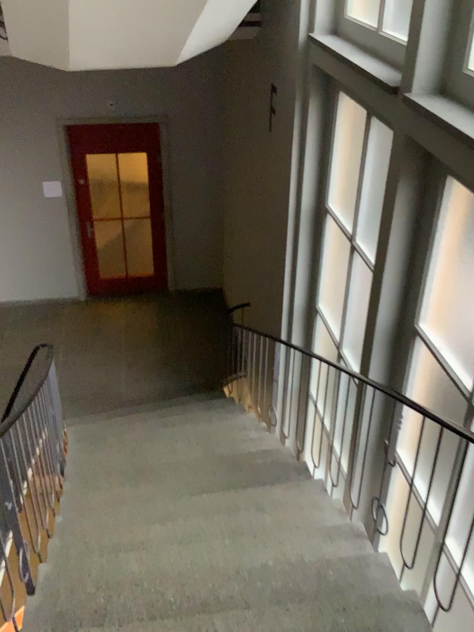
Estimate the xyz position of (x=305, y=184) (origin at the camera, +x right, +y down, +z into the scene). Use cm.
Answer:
(51, -96, 477)

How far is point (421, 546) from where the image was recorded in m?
2.84

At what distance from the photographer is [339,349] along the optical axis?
15.1 feet

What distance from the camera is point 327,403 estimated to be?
14.1 ft

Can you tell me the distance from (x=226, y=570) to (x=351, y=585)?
0.56m

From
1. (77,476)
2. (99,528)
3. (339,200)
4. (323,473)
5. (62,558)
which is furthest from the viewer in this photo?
(339,200)

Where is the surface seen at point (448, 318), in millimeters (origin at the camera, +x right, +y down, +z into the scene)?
(1057, 12, 3263)

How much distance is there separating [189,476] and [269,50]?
3128mm

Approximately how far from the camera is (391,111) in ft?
10.2

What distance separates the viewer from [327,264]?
15.3ft

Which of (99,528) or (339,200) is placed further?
(339,200)

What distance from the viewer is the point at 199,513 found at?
381 cm

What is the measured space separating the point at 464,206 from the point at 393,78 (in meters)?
0.73

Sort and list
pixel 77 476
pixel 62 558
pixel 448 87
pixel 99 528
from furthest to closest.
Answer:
pixel 77 476 → pixel 99 528 → pixel 62 558 → pixel 448 87

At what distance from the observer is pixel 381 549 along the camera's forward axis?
3.15 meters

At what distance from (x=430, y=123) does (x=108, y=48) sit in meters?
2.40

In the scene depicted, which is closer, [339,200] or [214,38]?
[214,38]

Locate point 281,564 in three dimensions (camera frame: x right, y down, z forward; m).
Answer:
(0.21, 1.15, 3.09)

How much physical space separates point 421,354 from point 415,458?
559mm

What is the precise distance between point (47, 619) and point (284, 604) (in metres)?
0.95

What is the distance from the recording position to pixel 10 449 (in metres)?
2.93

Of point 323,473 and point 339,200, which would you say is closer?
point 323,473

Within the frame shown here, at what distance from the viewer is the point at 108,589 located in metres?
2.87
